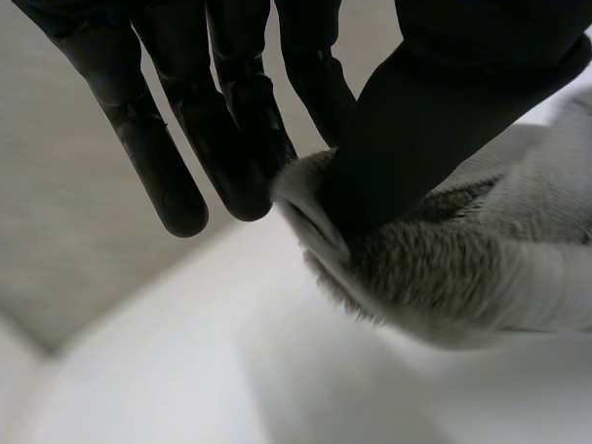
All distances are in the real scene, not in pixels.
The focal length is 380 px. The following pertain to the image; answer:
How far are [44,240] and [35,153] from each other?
4.81 inches

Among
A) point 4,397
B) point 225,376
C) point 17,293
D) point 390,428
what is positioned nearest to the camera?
point 390,428

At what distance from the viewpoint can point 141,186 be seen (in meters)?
0.563

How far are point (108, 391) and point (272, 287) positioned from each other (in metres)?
0.219

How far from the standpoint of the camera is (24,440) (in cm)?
42.6

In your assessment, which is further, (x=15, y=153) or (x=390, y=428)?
(x=15, y=153)

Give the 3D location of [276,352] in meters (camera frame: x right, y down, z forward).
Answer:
(-0.017, 0.116, 0.337)

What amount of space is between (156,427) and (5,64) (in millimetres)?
472

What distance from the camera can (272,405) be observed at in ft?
0.960

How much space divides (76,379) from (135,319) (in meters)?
0.100

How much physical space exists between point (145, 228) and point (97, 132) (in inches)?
6.00

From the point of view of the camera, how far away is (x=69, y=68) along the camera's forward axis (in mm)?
498

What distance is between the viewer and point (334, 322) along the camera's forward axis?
33.4 centimetres

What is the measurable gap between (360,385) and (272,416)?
7.2cm

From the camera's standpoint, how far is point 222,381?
1.116ft

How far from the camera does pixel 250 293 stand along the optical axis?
1.433 ft

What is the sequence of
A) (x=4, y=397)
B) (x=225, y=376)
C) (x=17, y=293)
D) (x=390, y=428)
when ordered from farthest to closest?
(x=17, y=293)
(x=4, y=397)
(x=225, y=376)
(x=390, y=428)

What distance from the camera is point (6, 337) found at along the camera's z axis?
0.509 metres

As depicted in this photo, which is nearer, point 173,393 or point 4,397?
point 173,393

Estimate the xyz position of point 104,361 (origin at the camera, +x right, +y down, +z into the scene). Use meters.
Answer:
(-0.247, 0.180, 0.487)

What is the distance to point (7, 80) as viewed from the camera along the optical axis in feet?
1.575

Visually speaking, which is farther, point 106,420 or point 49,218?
point 49,218

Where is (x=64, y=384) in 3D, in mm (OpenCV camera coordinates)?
(-303, 214, 494)
